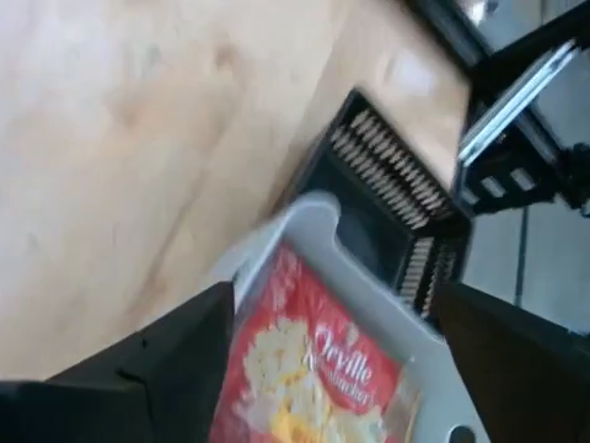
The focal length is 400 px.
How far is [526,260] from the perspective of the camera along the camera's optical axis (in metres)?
2.14

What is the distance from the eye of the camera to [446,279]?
0.994ft

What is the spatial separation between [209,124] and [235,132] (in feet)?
0.06

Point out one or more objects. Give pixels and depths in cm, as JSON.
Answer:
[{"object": "grey bin", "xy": [315, 222], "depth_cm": 20.3}, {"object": "popcorn packet", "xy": [309, 368], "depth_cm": 21.2}]

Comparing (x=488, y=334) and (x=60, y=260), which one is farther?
(x=60, y=260)

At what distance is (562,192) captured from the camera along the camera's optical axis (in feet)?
1.86

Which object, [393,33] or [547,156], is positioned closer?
[393,33]

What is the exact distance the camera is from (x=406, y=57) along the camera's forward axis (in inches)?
16.24

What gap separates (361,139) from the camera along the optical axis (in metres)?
0.30

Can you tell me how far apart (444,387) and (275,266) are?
0.16 m

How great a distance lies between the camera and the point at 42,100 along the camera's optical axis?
0.670 ft

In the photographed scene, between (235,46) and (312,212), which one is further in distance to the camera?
(235,46)

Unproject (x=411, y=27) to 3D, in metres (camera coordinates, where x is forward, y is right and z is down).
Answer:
(0.429, 0.125, -0.209)

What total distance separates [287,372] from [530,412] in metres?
0.15

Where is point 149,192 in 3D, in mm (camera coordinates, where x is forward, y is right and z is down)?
(227, -83, -16)

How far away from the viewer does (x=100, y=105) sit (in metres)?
0.22

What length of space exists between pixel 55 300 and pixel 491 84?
481 millimetres

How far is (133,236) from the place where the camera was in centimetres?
21.7
